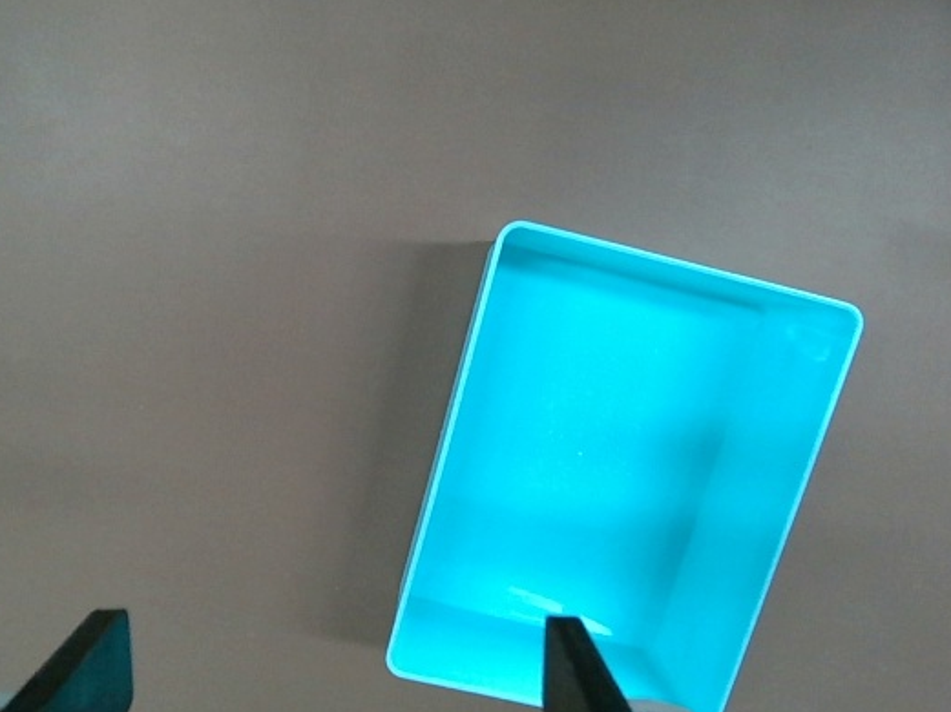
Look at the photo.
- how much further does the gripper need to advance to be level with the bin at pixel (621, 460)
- 39.8 cm.
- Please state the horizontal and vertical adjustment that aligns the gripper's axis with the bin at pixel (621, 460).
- 20.1 cm to the right; 5.7 cm down.
